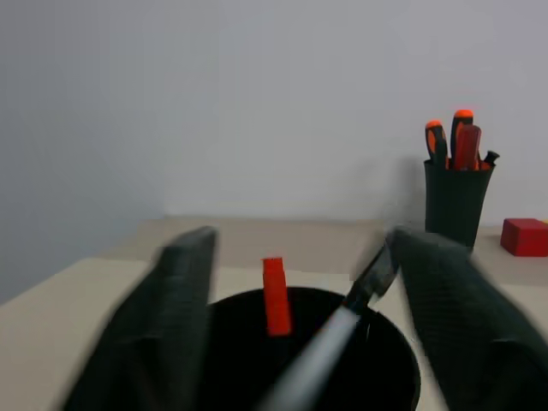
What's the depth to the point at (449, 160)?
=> 16.6 inches
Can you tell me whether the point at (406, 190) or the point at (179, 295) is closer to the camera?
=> The point at (179, 295)
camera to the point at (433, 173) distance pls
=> 16.9 inches
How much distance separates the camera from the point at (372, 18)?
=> 19.2 inches
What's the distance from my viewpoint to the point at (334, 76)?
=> 20.5 inches
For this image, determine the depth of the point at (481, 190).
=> 16.5 inches
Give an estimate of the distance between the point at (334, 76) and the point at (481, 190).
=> 10.5 inches
